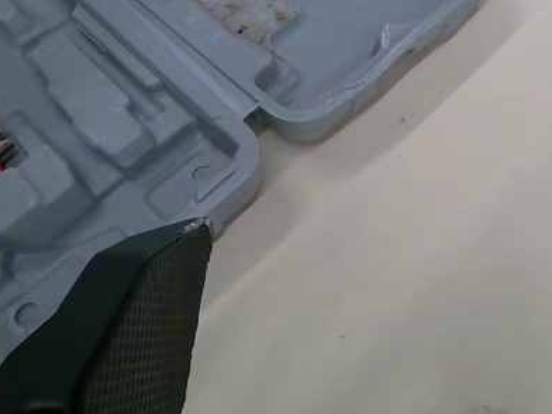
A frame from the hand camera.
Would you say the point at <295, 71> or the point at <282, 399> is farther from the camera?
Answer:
The point at <295, 71>.
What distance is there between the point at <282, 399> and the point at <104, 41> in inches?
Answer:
~6.0 inches
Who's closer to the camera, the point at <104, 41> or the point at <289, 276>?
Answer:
That's the point at <289, 276>.
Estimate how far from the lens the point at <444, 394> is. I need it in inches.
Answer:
It's 6.6 inches away.
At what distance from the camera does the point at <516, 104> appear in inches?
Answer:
Maybe 8.1 inches.
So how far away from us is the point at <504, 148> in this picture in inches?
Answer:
Looks like 7.8 inches.
